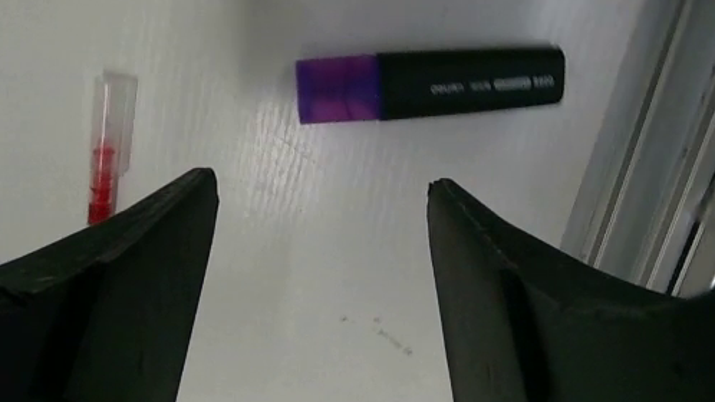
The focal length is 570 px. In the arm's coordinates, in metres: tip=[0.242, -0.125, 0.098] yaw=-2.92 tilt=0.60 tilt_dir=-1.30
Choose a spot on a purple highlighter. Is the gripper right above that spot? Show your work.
Purple highlighter: at (381, 86)
Where the gripper would land: (333, 114)
Error right in the image ~ 0.018 m
Error up in the image ~ 0.011 m
Image right, in the arm's axes = (cos(yaw), sin(yaw)) = (cos(-2.92), sin(-2.92)) = (-0.976, -0.220)
Image up, in the arm's axes = (-sin(yaw), cos(yaw)) = (0.220, -0.976)
Move = error right * image right + error up * image up = 0.018 * (-0.976, -0.220) + 0.011 * (0.220, -0.976) = (-0.015, -0.015) m
Target = tip + move = (0.242, -0.125) + (-0.015, -0.015) = (0.227, -0.140) m
Distance to move = sqrt((-0.015)**2 + (-0.015)**2) = 0.021 m
Lined up (within 0.02 m)? 0.021 >= 0.02, so no
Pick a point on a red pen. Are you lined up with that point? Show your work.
Red pen: at (117, 89)
Where the gripper would land: (333, 114)
Error right in the image ~ -0.091 m
Error up in the image ~ 0.006 m
Image right, in the arm's axes = (cos(yaw), sin(yaw)) = (cos(-2.92), sin(-2.92)) = (-0.976, -0.220)
Image up, in the arm's axes = (-sin(yaw), cos(yaw)) = (0.220, -0.976)
Move = error right * image right + error up * image up = -0.091 * (-0.976, -0.220) + 0.006 * (0.220, -0.976) = (0.090, 0.014) m
Target = tip + move = (0.242, -0.125) + (0.090, 0.014) = (0.332, -0.111) m
Distance to move = sqrt(0.090**2 + 0.014**2) = 0.091 m
Lined up (within 0.02 m)? 0.091 >= 0.02, so no
